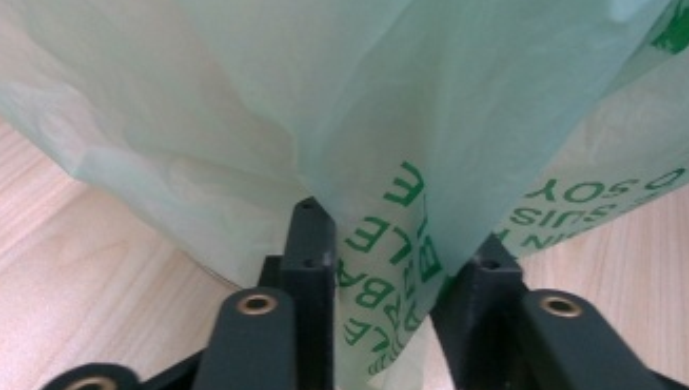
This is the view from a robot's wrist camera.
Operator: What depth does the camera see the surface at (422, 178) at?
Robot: Close to 7.6 centimetres.
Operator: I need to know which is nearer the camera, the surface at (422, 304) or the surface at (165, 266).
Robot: The surface at (422, 304), by the look of it.
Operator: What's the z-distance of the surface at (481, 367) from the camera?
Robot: About 8.1 centimetres.
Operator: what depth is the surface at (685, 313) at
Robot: Approximately 19.9 centimetres.
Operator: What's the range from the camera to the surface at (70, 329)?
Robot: 14.8 centimetres.
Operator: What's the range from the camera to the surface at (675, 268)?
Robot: Estimated at 21.4 centimetres.
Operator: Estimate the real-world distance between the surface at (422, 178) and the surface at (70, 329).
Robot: I'd say 13.5 centimetres.
